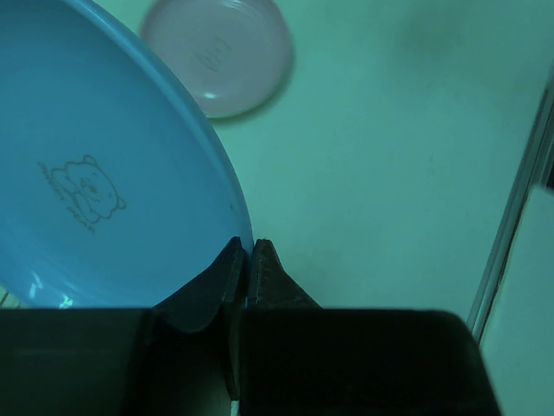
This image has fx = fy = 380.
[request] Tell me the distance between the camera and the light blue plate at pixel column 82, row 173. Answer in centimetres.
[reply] In camera coordinates, the light blue plate at pixel column 82, row 173 has a depth of 17.4 centimeters.
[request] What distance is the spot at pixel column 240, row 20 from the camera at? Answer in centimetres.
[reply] Along the camera's viewing axis, the spot at pixel column 240, row 20 is 51.5 centimeters out.
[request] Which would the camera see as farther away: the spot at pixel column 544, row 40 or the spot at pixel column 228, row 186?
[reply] As for the spot at pixel column 544, row 40 and the spot at pixel column 228, row 186, the farther away is the spot at pixel column 544, row 40.
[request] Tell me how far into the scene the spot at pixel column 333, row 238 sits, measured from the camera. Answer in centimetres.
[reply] The z-distance from the camera to the spot at pixel column 333, row 238 is 45.8 centimeters.
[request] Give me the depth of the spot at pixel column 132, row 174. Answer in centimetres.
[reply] The picture puts the spot at pixel column 132, row 174 at a depth of 16.3 centimeters.
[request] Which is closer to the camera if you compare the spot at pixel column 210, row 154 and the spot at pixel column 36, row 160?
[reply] Out of the spot at pixel column 210, row 154 and the spot at pixel column 36, row 160, closest to the camera is the spot at pixel column 210, row 154.
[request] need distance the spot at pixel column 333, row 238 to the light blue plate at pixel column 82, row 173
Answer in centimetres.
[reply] A string stretched from the spot at pixel column 333, row 238 to the light blue plate at pixel column 82, row 173 would measure 33.0 centimeters.
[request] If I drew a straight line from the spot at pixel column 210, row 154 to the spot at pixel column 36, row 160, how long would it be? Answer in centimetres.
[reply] The Euclidean distance from the spot at pixel column 210, row 154 to the spot at pixel column 36, row 160 measures 11.3 centimeters.
